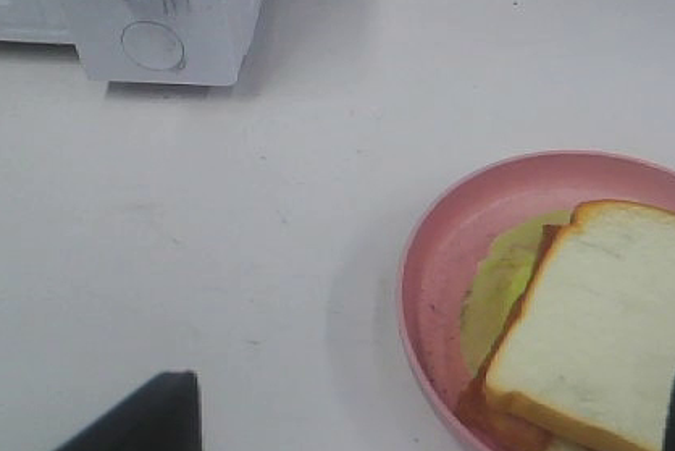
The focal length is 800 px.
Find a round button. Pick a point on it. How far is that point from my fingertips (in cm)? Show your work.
Where the fingertips would meet: pixel (435, 427), depth ≈ 12.0 cm
Round button: pixel (152, 46), depth ≈ 48.6 cm
Ahead = object depth - fingertip depth = 48.6 - 12.0 = 36.6 cm
Right of the fingertips ≈ -16.9 cm
Down from the fingertips ≈ -13.4 cm
Distance = √(ahead² + right² + down²) = √(36.6² + (-16.9)² + (-13.4)²) = 42.5 cm
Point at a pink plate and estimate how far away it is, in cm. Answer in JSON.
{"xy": [515, 191], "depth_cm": 46.1}
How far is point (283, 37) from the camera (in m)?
0.573
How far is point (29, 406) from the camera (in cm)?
38.0
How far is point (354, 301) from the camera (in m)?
0.427
